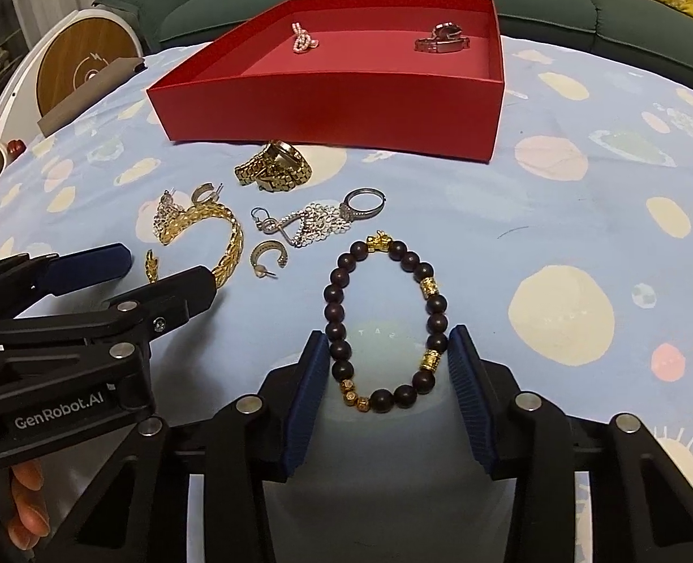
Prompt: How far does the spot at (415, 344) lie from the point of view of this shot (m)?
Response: around 0.127 m

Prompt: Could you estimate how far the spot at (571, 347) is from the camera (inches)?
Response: around 4.4 in

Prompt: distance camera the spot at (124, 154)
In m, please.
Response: around 0.251 m

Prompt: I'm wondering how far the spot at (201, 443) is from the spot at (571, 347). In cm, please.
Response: around 12.8 cm

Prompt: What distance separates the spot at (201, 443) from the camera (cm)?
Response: around 7.2 cm

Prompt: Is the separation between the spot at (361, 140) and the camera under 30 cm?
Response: yes

